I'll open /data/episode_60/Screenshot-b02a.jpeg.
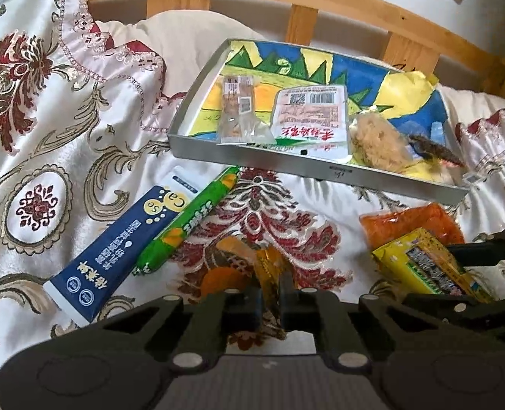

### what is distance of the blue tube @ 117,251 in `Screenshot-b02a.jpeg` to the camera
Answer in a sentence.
From the lens, the blue tube @ 117,251 in `Screenshot-b02a.jpeg` is about 19.5 cm away.

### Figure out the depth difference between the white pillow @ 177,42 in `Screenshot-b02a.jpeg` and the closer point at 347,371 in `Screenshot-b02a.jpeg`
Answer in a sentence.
From the viewpoint, the white pillow @ 177,42 in `Screenshot-b02a.jpeg` is farther than the point at 347,371 in `Screenshot-b02a.jpeg` by approximately 31.9 cm.

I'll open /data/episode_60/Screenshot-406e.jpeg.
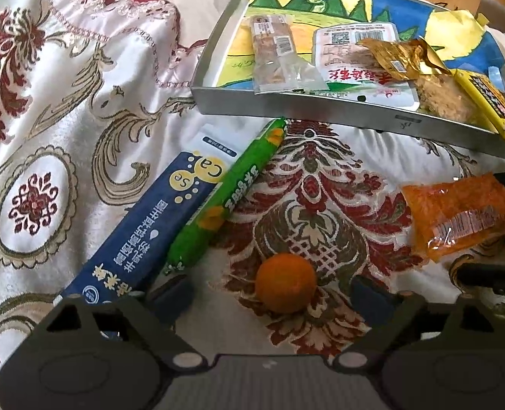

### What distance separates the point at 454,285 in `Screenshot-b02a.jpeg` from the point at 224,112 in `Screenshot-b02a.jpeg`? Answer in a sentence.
A string stretched from the point at 454,285 in `Screenshot-b02a.jpeg` to the point at 224,112 in `Screenshot-b02a.jpeg` would measure 26.3 cm.

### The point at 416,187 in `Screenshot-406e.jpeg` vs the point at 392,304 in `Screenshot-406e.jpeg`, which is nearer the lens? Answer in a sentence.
In the depth comparison of the point at 416,187 in `Screenshot-406e.jpeg` and the point at 392,304 in `Screenshot-406e.jpeg`, the closer one is the point at 392,304 in `Screenshot-406e.jpeg`.

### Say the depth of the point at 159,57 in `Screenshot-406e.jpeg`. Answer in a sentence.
The estimated depth of the point at 159,57 in `Screenshot-406e.jpeg` from the camera is 25.0 cm.

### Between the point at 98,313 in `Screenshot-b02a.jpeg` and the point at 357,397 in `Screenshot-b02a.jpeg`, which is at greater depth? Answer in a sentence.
Between the point at 98,313 in `Screenshot-b02a.jpeg` and the point at 357,397 in `Screenshot-b02a.jpeg`, the object deeper in the scene is the point at 98,313 in `Screenshot-b02a.jpeg`.

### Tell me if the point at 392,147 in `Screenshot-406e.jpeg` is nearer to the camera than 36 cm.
yes

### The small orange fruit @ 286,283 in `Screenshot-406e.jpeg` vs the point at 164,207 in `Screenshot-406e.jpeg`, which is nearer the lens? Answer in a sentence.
Of the small orange fruit @ 286,283 in `Screenshot-406e.jpeg` and the point at 164,207 in `Screenshot-406e.jpeg`, the shallower in depth is the small orange fruit @ 286,283 in `Screenshot-406e.jpeg`.

